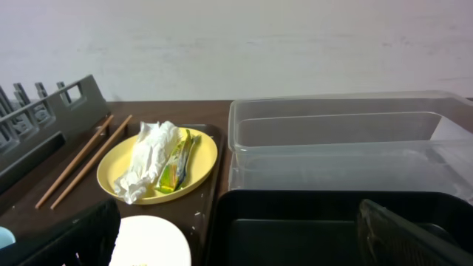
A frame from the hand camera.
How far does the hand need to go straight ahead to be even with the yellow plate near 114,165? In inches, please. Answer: 10.2
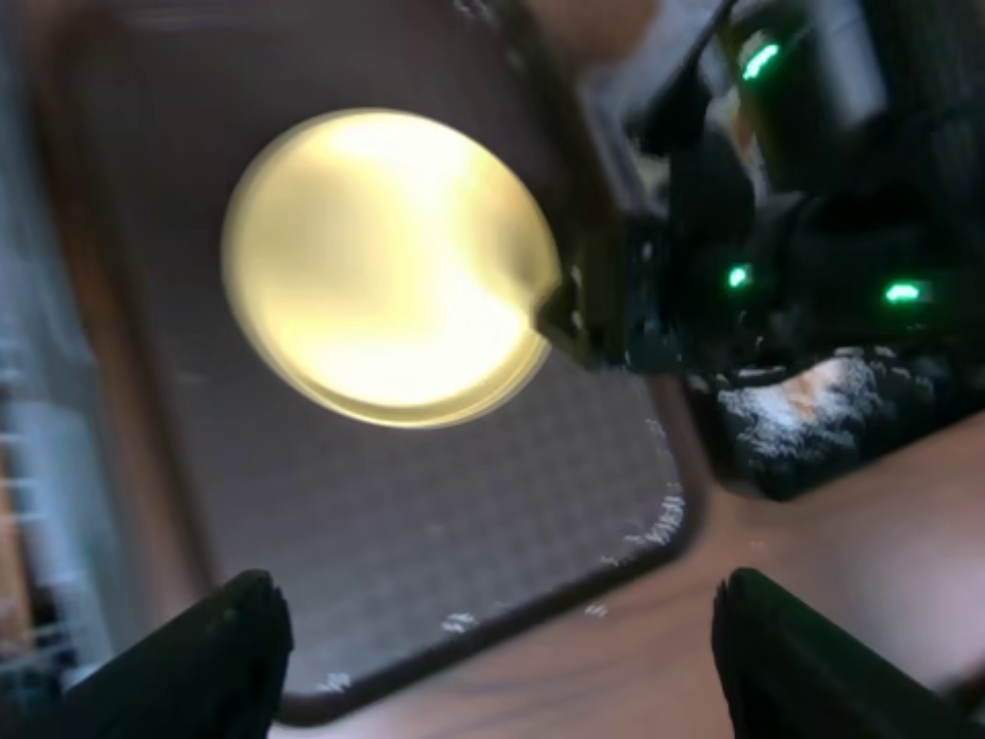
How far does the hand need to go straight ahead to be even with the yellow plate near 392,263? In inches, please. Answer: 12.1
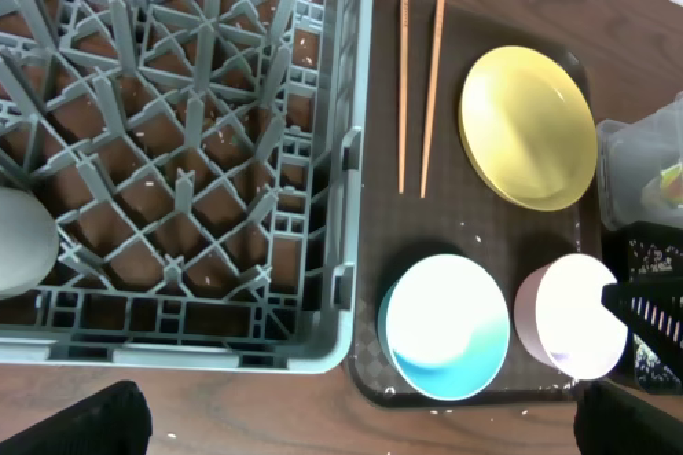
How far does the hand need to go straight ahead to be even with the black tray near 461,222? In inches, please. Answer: 13.4
